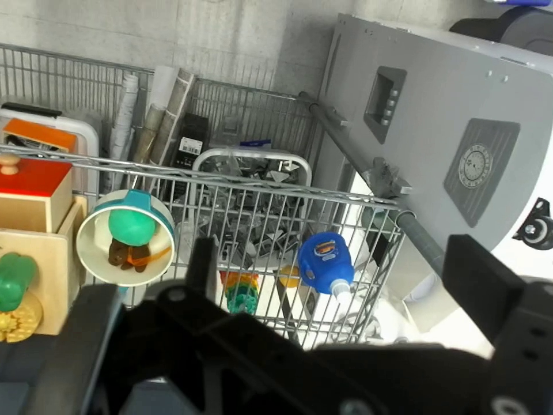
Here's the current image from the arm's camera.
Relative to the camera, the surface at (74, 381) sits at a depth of 8.3 centimeters.
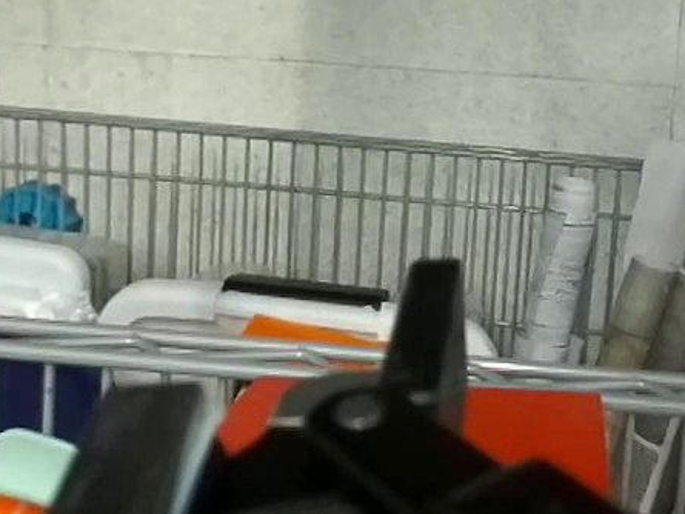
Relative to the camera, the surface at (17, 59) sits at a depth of 114.9 centimeters.
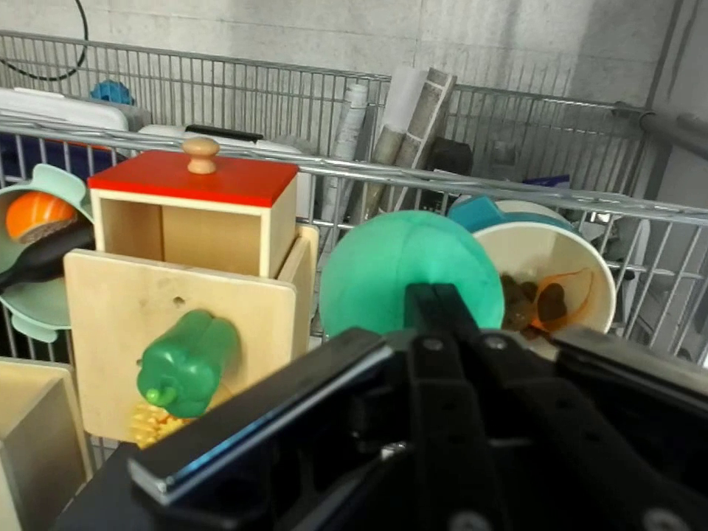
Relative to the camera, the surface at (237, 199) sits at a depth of 31.8 centimeters.
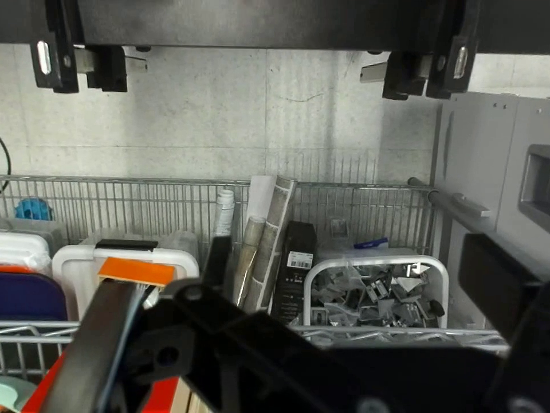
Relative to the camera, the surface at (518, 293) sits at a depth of 12.7 centimeters.
